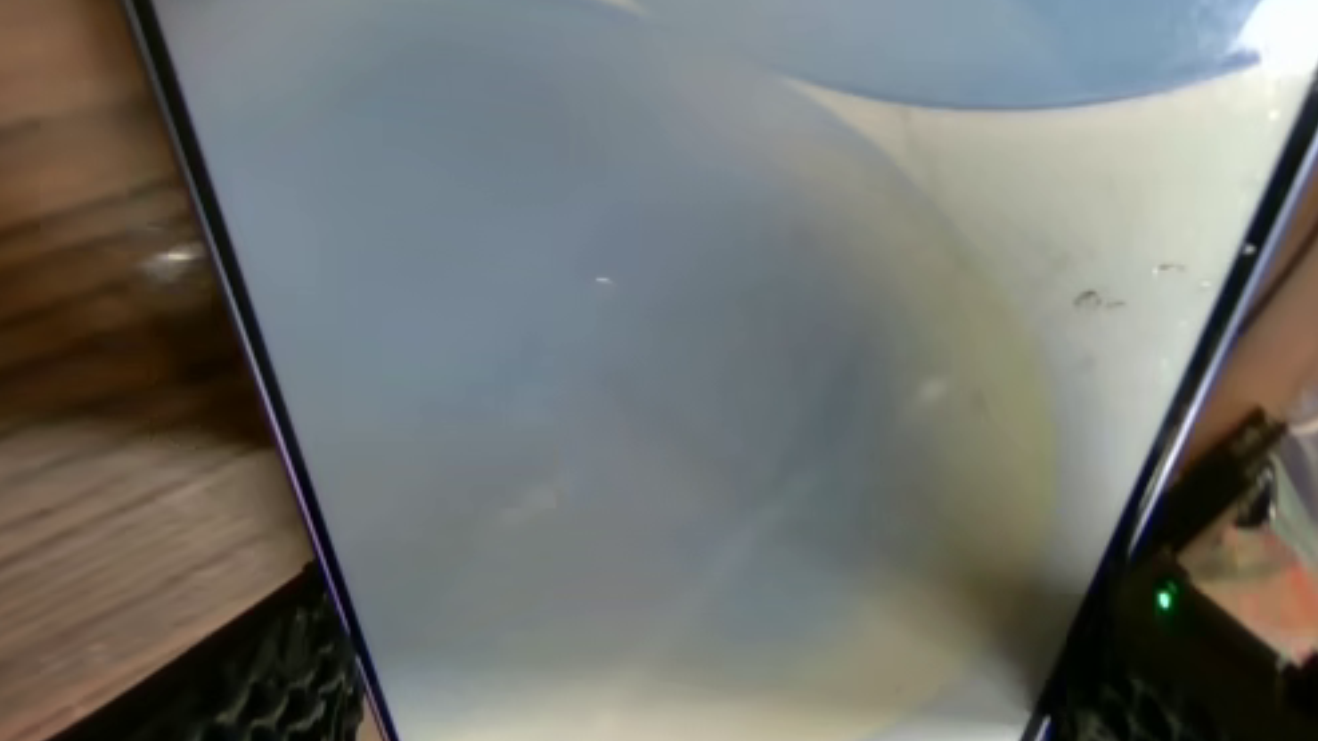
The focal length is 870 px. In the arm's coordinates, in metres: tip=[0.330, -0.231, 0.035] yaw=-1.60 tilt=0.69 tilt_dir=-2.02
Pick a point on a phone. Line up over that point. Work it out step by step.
Phone: pixel (744, 145)
Where the gripper would land: (717, 614)
Offset right in the image ≈ 0.001 m
Offset up in the image ≈ 0.059 m
Image right, in the arm's axes = (cos(yaw), sin(yaw)) = (cos(-1.60), sin(-1.60)) = (-0.029, -1.000)
Image up, in the arm's axes = (-sin(yaw), cos(yaw)) = (1.000, -0.029)
Move = offset right · image right + offset up · image up = 0.001 · (-0.029, -1.000) + 0.059 · (1.000, -0.029) = (0.059, -0.003) m
New position = tip + move = (0.330, -0.231) + (0.059, -0.003) = (0.389, -0.234) m
Distance to move = √(0.059² + (-0.003)²) = 0.059 m
Lined up before moving (within 0.02 m)? 0.059 ≥ 0.02, so no
